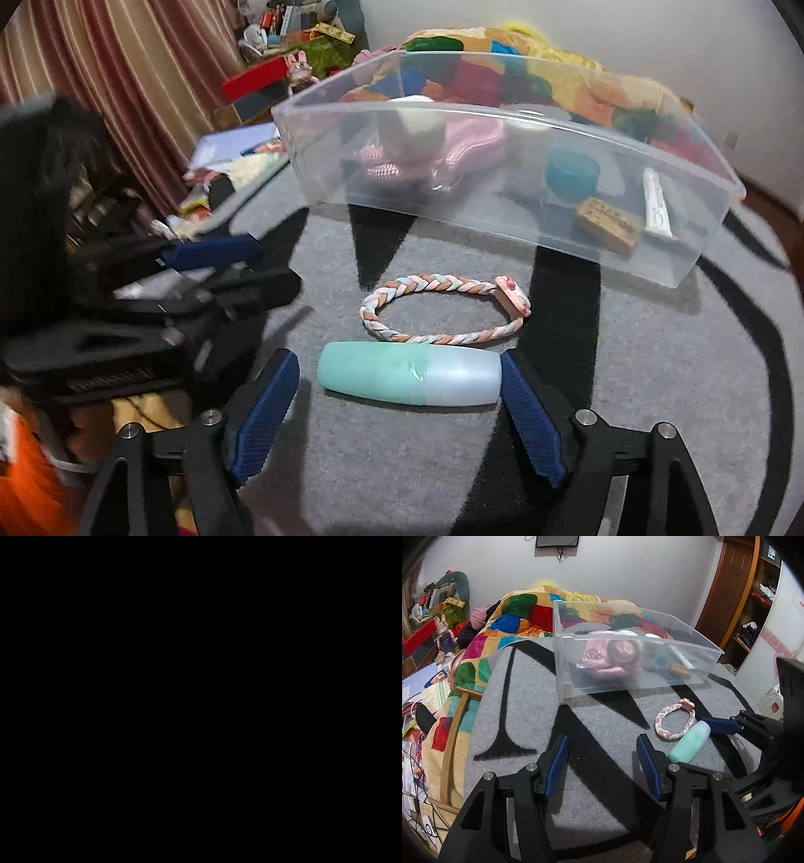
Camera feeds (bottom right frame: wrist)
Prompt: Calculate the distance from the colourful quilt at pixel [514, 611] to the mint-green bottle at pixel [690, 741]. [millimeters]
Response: 697 millimeters

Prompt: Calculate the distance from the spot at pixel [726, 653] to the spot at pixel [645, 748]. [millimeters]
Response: 1658 millimeters

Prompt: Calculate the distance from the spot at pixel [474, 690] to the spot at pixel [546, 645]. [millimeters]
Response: 247 millimeters

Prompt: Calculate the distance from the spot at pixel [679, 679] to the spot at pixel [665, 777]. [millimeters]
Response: 174 millimeters

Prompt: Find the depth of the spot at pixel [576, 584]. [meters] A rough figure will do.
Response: 1.28 meters

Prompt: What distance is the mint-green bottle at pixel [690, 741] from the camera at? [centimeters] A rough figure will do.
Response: 13 centimeters

